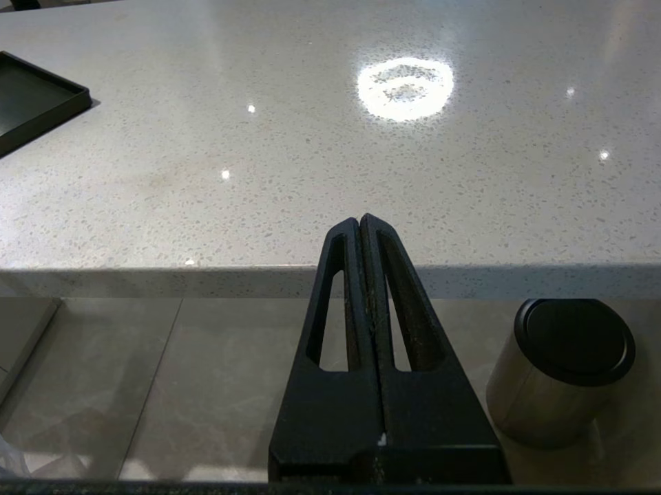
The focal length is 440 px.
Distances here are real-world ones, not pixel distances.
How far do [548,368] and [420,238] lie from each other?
0.612m

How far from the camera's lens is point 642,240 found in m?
0.284

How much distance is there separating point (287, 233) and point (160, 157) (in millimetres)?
173

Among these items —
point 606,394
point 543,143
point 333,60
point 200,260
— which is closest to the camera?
point 200,260

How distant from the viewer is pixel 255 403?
1100 millimetres

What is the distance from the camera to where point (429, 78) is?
0.453m

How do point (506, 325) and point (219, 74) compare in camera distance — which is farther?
point (506, 325)

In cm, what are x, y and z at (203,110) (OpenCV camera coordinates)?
(-13.4, -14.5, 46.6)

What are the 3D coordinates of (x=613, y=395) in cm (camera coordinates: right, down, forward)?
(58.0, 30.4, 90.4)

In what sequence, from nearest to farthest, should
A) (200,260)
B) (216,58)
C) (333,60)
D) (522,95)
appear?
(200,260) < (522,95) < (333,60) < (216,58)

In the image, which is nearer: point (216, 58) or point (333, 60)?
point (333, 60)

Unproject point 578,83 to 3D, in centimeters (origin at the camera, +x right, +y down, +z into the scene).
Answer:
(23.1, -15.3, 41.3)

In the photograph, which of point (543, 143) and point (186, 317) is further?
point (186, 317)

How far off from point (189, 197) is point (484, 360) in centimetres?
95.2

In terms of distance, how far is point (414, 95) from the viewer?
1.423 ft

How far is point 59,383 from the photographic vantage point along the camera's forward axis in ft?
3.925

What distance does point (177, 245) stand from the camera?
0.331 meters

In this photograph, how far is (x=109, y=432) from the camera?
109.1cm

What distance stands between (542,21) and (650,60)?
12.9 centimetres

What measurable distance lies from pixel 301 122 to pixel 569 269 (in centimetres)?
26.7

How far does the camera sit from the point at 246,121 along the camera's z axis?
17.33 inches

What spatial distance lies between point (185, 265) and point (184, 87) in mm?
281

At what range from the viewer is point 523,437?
3.107 feet
